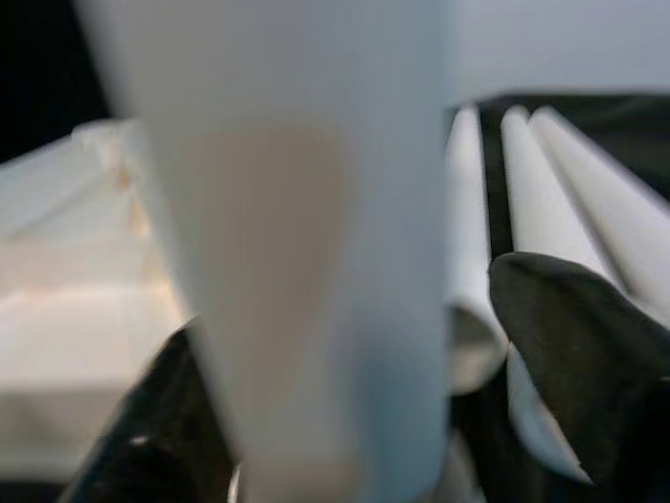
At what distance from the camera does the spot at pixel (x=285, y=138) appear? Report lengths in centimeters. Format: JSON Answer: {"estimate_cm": 6.3}
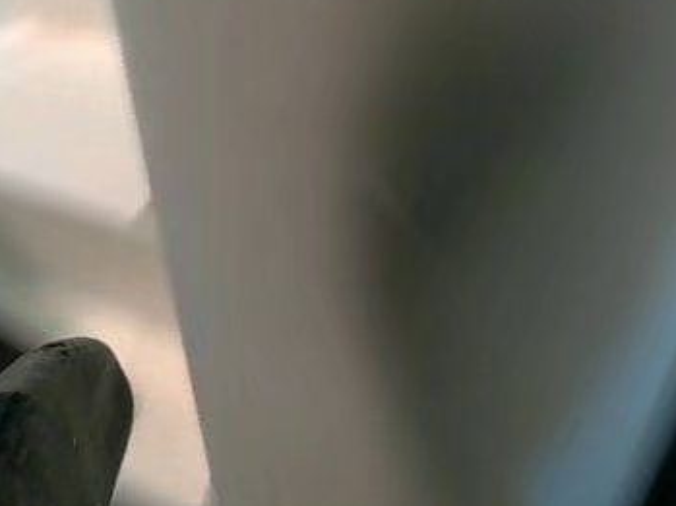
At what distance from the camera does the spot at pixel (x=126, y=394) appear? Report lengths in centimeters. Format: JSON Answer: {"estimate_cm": 9.1}
